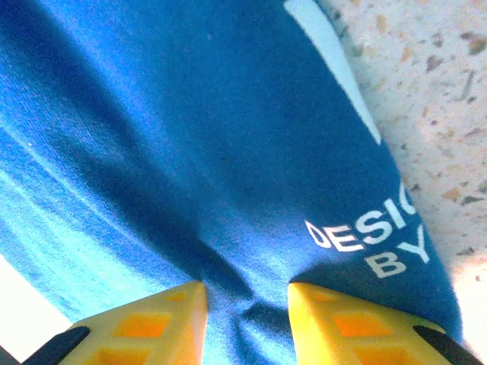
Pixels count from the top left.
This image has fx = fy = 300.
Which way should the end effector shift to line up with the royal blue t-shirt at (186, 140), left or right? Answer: Left.
